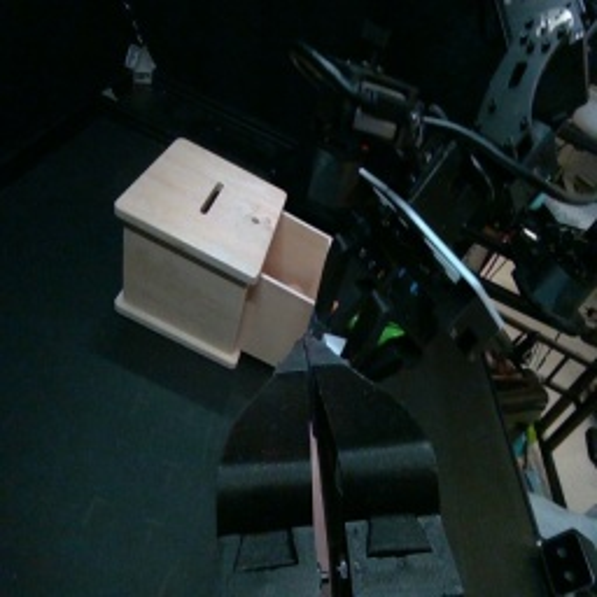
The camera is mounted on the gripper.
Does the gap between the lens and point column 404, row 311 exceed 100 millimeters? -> Yes
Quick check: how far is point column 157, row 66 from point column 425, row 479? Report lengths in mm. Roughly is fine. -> 964 millimeters
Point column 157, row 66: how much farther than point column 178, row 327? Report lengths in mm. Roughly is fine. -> 391 millimeters
